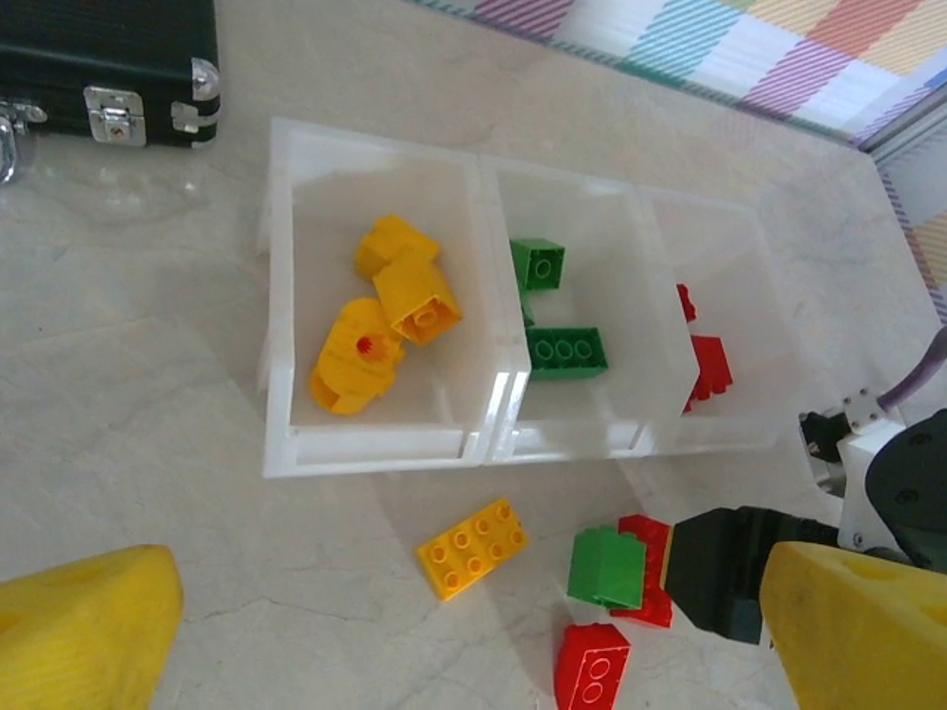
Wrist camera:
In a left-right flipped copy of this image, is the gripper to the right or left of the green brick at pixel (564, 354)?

right

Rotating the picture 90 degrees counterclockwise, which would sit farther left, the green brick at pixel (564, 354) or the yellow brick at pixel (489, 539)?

the green brick

